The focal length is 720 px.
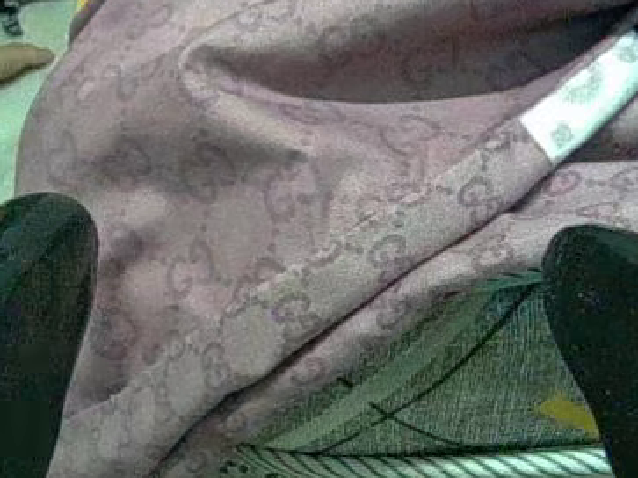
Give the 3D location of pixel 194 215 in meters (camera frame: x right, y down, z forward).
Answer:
(-0.032, -0.006, 0.178)

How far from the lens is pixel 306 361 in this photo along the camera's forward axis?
16.6 centimetres

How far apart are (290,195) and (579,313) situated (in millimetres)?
81

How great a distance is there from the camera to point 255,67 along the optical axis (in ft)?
0.56

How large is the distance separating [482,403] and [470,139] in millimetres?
72

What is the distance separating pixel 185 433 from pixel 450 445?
7.7cm

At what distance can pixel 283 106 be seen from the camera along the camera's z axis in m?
0.17

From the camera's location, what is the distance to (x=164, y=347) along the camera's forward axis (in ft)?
0.62

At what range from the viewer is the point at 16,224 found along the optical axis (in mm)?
83

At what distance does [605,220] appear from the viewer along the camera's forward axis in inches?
6.33

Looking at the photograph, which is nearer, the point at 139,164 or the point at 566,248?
the point at 566,248

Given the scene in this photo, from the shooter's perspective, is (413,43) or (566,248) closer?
(566,248)

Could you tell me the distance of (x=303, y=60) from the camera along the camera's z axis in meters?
0.17

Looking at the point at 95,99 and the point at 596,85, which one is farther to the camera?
the point at 95,99

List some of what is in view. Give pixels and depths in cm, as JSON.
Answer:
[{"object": "white label", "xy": [582, 97], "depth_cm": 16.7}]

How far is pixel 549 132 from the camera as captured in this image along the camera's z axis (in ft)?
0.54

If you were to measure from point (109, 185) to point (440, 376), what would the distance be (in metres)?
0.10

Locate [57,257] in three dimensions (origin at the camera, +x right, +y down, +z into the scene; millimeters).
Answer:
(-31, 2, 83)
